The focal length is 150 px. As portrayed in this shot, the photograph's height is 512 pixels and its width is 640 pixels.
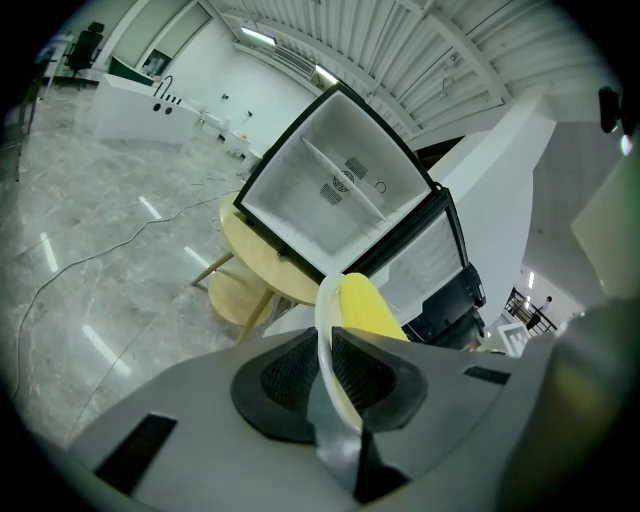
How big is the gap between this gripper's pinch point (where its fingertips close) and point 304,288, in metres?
0.347

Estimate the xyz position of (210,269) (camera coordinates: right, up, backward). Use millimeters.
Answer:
(-610, -80, -714)

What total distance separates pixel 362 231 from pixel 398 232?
6.82 inches

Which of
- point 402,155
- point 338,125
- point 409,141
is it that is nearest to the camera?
point 402,155

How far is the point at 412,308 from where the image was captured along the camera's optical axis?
56.6 cm

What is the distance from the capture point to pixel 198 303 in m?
0.750

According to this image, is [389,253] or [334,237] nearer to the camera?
[389,253]

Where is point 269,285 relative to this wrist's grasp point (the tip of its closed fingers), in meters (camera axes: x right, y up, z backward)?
(-0.137, -0.022, -0.244)

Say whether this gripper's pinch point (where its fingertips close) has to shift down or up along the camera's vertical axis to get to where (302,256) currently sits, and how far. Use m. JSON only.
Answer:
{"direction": "up", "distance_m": 0.048}

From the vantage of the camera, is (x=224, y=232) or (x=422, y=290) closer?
(x=224, y=232)

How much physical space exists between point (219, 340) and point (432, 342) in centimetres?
175.9

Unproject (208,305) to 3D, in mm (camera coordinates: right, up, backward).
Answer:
(-717, -321, -796)

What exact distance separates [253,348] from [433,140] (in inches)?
116.22

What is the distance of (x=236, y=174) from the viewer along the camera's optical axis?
238.8cm

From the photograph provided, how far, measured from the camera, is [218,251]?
112.9 centimetres

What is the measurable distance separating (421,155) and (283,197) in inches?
125.83

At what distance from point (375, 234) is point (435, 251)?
0.726ft

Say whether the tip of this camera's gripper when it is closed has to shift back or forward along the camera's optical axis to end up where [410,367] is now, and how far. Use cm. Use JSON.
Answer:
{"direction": "back", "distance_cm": 6.2}

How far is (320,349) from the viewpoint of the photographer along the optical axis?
10.1 centimetres

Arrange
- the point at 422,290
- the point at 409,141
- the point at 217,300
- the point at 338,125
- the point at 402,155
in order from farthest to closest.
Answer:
the point at 409,141
the point at 217,300
the point at 422,290
the point at 338,125
the point at 402,155

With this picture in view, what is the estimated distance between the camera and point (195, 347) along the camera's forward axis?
1.906ft

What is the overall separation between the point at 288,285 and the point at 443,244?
1.682 feet

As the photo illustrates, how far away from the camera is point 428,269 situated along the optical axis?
0.480 m

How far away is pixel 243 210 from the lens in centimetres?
42.0

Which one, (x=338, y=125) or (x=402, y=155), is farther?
(x=338, y=125)

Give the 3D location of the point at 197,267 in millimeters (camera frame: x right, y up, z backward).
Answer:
(-882, -90, -890)

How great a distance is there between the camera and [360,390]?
0.070 meters
